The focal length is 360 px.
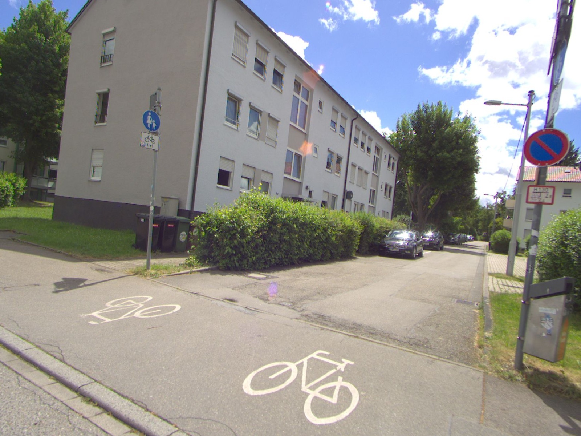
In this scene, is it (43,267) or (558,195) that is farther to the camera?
(558,195)

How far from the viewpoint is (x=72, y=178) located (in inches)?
669

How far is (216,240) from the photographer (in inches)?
363

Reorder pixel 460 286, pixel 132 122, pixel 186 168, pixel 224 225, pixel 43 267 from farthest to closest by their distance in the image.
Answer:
pixel 132 122, pixel 186 168, pixel 460 286, pixel 224 225, pixel 43 267

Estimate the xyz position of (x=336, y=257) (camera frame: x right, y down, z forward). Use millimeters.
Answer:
(1896, 1605, 14999)

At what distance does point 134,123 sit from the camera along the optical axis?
48.9ft

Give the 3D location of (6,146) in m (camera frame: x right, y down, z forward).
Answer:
(-29.28, -7.07, 35.94)

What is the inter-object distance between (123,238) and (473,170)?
121 ft

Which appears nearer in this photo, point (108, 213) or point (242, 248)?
point (242, 248)

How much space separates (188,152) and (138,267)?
638 cm

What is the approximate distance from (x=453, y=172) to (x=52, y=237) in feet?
122

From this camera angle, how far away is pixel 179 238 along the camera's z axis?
10.9 meters

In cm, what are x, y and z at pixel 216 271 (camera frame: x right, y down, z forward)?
(-176, 123, 846)

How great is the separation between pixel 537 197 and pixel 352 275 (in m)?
46.5

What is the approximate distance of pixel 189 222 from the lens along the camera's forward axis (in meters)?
11.1

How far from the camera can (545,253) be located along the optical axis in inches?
298

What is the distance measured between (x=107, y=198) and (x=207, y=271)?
385 inches

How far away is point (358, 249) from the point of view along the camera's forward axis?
1844cm

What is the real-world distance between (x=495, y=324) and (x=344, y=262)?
844 cm

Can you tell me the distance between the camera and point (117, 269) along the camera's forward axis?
24.2 ft

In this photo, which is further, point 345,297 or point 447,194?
point 447,194

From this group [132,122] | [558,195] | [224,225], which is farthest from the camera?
[558,195]

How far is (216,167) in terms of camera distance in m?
14.2
